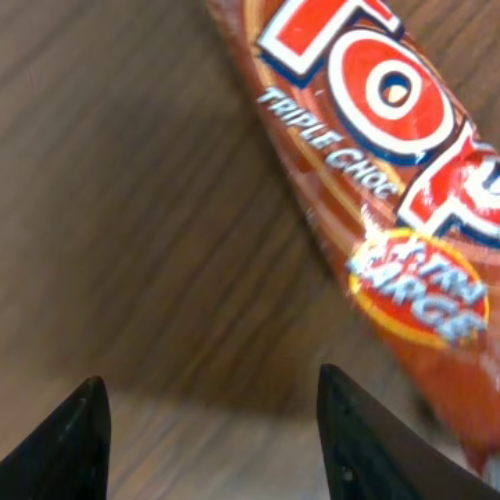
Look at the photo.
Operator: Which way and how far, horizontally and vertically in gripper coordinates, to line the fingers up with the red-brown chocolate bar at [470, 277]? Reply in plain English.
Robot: The in-plane displacement from the gripper axis to the red-brown chocolate bar at [470, 277] amounts to 6 centimetres right and 3 centimetres up.
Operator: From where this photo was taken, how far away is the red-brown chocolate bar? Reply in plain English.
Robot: Along the camera's viewing axis, the red-brown chocolate bar is 9 centimetres out.
